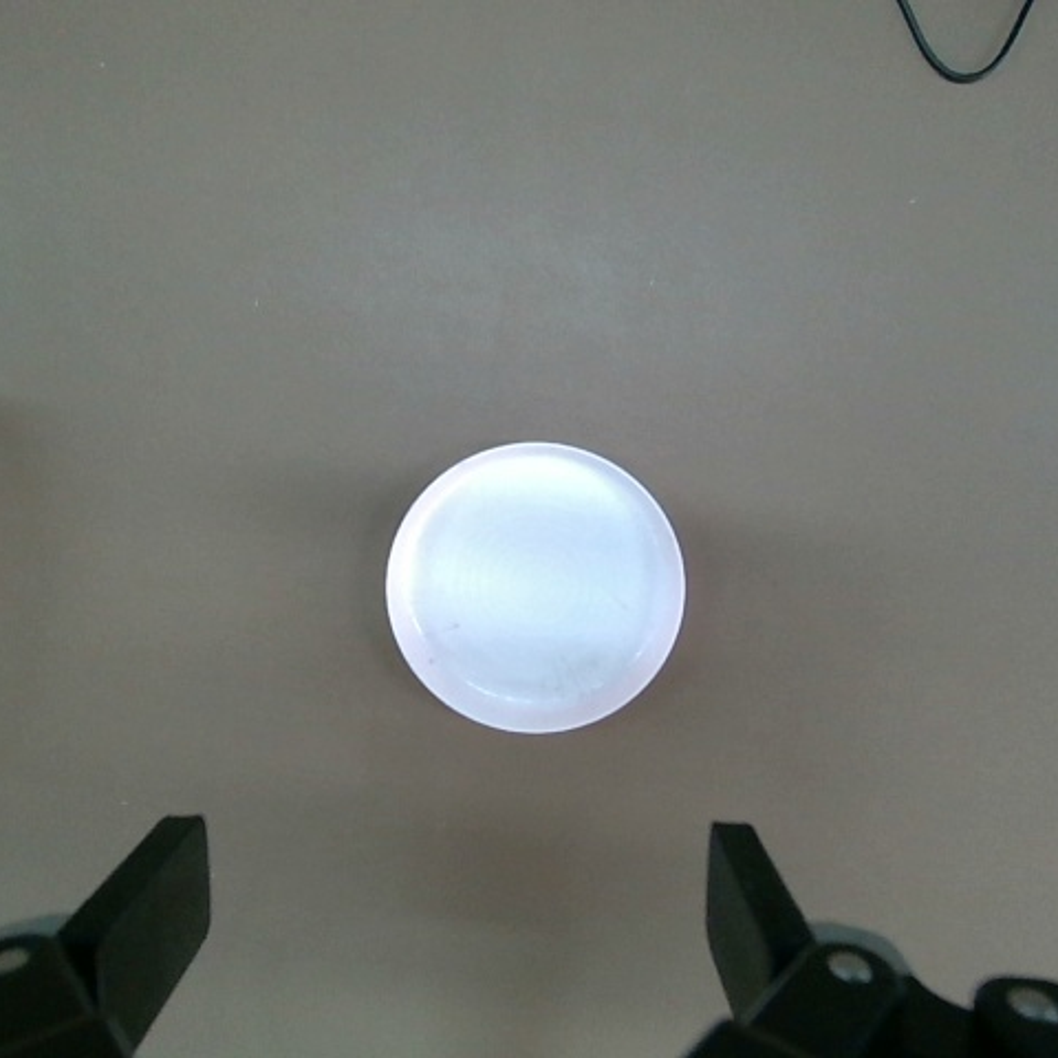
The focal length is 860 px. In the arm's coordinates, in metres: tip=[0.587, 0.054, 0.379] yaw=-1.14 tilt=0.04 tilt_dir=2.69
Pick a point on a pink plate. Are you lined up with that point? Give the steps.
Pink plate: pixel (532, 587)
Where the gripper would land: (519, 541)
Gap right in the image ≈ 0.008 m
Gap up in the image ≈ -0.030 m
Image right, in the arm's axes = (cos(yaw), sin(yaw)) = (cos(-1.14), sin(-1.14)) = (0.418, -0.909)
Image up, in the arm's axes = (-sin(yaw), cos(yaw)) = (0.909, 0.418)
Move = gap right * image right + gap up * image up = 0.008 * (0.418, -0.909) + (-0.030) * (0.909, 0.418) = (-0.024, -0.020) m
New position = tip + move = (0.587, 0.054) + (-0.024, -0.020) = (0.563, 0.034) m
Length of the move = sqrt((-0.024)^2 + (-0.020)^2) = 0.031 m
Lined up (within 0.02 m)? 0.031 >= 0.02, so no
